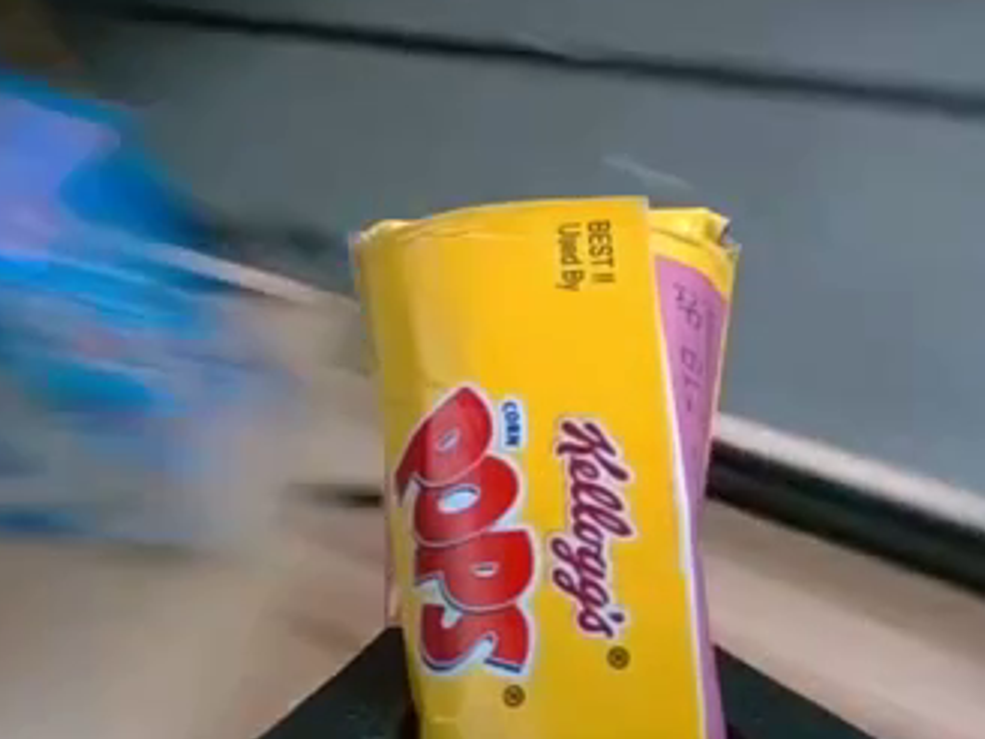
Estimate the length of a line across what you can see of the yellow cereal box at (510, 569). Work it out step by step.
Physical span ≈ 2.5 cm
Opposite edges: (392, 577), (694, 557)
Apparent span = sqrt((694 - 392)^2 + (577 - 557)^2) = 303 px
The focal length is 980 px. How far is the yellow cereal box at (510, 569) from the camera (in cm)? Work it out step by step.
Depth = focal length * physical span / apparent span = 980 * 2.5 / 303 = 8.1 cm
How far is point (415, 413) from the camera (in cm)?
8.5
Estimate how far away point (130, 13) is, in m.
3.05
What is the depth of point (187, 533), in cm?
30.4
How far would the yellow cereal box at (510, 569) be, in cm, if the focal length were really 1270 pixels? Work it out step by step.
Depth = focal length * physical span / apparent span = 1270 * 2.5 / 303 = 10.5 cm
